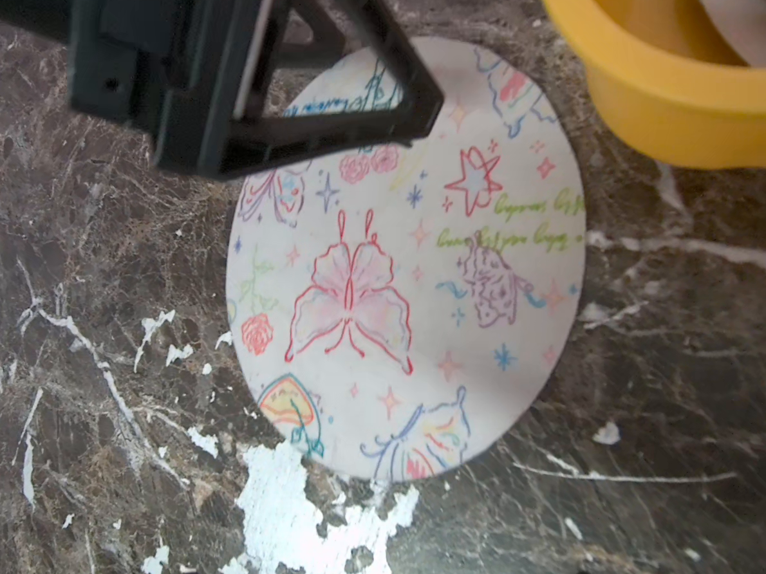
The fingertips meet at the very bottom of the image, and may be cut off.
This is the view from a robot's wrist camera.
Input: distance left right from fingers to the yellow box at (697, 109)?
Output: right by 5.8 centimeters
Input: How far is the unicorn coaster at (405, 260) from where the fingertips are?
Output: ~11.7 centimeters
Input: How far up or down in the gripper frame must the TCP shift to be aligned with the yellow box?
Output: up by 8.2 centimeters
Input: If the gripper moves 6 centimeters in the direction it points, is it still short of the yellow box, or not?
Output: no
